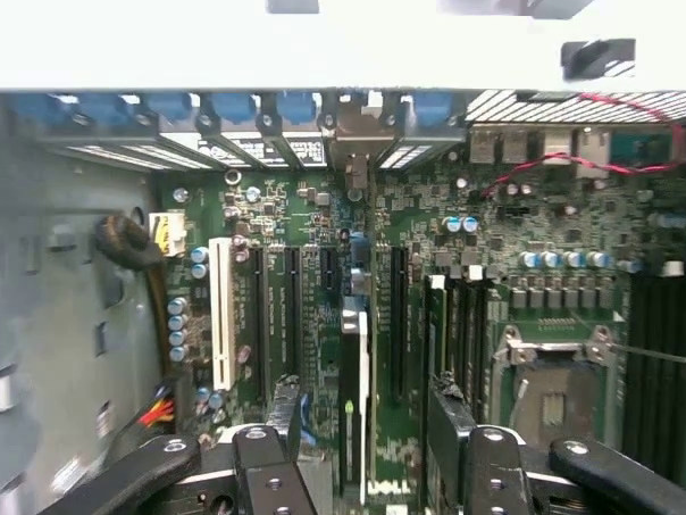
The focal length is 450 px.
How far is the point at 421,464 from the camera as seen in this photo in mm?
271

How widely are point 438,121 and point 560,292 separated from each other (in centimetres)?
16.2

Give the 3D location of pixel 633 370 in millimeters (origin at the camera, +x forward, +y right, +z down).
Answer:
(267, 176, 68)

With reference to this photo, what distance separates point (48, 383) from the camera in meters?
0.17

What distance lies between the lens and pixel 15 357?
14.9 cm

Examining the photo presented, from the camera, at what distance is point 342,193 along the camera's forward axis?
257mm

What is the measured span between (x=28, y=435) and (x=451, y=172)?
22.8 cm

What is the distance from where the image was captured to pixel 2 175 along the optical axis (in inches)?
5.66

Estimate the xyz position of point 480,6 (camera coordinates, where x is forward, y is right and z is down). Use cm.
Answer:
(26.3, 8.2, -14.9)

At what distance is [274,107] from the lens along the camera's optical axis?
143 millimetres

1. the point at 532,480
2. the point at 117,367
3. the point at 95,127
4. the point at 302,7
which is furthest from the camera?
the point at 302,7

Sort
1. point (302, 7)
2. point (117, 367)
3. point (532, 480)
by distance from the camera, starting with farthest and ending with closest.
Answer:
point (302, 7)
point (117, 367)
point (532, 480)

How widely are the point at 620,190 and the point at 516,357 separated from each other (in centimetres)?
11.5

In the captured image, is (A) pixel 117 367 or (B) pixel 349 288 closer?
(A) pixel 117 367

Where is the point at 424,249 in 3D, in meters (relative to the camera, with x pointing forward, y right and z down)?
(0.260, 0.047, -0.005)

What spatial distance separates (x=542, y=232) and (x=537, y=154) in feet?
0.15

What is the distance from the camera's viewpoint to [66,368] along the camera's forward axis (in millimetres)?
178

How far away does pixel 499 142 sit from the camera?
24.1 cm

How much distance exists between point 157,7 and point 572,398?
0.28 m

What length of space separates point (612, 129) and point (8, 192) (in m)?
0.27

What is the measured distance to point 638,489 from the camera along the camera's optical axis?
3.13 inches

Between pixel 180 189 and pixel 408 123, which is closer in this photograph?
pixel 408 123
